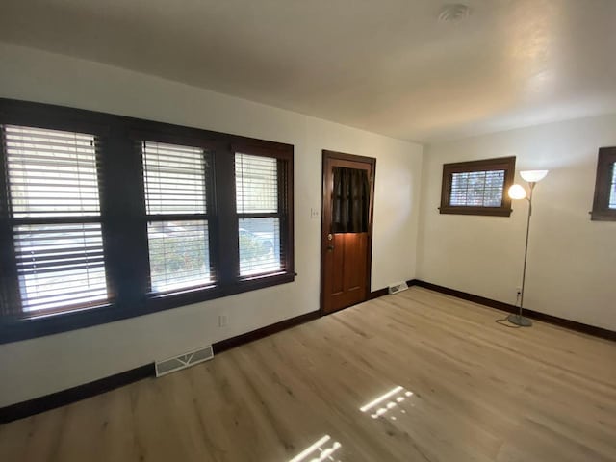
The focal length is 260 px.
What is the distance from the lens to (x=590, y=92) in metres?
2.32

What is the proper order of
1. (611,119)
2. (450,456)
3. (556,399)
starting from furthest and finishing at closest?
(611,119), (556,399), (450,456)

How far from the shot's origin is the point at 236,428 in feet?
5.83

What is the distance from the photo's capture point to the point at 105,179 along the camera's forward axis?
6.56 ft

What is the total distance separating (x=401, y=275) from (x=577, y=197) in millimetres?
2459

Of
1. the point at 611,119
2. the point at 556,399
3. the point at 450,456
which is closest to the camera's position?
the point at 450,456

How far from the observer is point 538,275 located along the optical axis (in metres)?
3.41

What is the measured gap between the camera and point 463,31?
149 cm

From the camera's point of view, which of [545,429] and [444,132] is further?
[444,132]

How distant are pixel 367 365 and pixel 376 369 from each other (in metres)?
0.10

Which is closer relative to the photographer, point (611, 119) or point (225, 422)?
point (225, 422)

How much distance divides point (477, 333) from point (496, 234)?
1527 millimetres

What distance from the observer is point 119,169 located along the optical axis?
2037mm

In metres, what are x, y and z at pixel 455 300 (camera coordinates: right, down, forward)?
(2.34, 1.10, 4.11)

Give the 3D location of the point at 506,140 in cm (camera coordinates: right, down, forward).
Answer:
(275, -126, 359)

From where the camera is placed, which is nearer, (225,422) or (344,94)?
(225,422)

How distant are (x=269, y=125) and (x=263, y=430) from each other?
268 cm

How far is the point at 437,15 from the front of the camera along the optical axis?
4.50 feet

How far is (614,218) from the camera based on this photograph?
9.37 ft

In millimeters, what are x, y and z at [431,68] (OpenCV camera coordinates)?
(912, -1196, 1913)

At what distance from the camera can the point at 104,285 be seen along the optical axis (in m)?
2.08

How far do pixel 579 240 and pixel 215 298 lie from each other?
424 cm

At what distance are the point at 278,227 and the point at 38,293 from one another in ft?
6.67
